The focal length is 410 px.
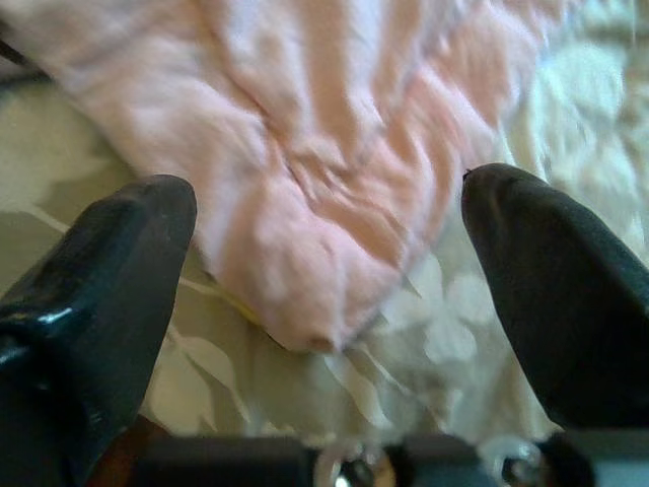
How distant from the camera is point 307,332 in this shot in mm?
137

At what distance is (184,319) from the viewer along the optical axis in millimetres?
157

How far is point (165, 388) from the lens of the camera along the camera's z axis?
16.7 cm

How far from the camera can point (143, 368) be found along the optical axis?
7.4 cm

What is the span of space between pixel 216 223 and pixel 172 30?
65mm

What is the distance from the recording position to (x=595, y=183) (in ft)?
0.665

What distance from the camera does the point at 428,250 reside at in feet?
0.560

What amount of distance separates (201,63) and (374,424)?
0.487 feet

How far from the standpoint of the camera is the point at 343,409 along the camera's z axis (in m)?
0.161

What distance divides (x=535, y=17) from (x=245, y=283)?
18.1 cm

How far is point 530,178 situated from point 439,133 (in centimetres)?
8.6

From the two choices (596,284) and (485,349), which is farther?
(485,349)

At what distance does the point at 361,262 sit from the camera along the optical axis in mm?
143

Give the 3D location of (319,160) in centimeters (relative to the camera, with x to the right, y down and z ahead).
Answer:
(0.0, -2.8, 14.6)

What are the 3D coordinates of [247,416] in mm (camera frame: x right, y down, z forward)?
(-29, 71, 164)

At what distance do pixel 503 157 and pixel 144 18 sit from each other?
15.8 centimetres

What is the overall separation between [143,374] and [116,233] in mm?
27

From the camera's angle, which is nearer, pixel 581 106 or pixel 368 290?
pixel 368 290

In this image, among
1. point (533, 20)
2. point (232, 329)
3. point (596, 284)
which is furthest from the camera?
point (533, 20)

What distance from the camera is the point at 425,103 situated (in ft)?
0.538

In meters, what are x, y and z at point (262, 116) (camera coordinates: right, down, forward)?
(-0.020, -0.043, 0.141)

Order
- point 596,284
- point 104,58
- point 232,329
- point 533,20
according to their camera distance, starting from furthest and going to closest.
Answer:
point 533,20, point 232,329, point 104,58, point 596,284
